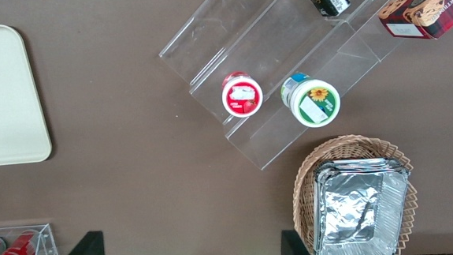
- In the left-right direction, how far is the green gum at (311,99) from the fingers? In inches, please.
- right by 5 in
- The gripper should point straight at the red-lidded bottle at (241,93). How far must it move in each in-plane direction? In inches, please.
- right by 2 in, then up by 3 in
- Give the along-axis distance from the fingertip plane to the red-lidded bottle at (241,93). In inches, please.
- 10 in
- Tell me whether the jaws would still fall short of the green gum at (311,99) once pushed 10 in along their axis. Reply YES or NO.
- NO
